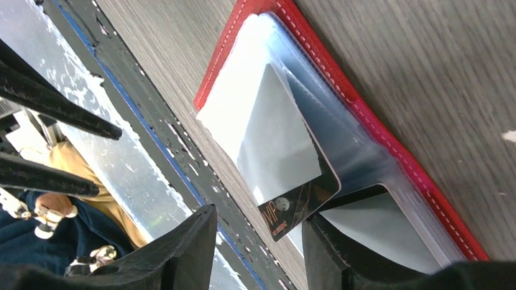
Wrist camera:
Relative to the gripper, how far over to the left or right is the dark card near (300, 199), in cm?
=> Right: 1.8 centimeters.
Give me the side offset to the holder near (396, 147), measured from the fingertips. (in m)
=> Right: 0.050 meters.
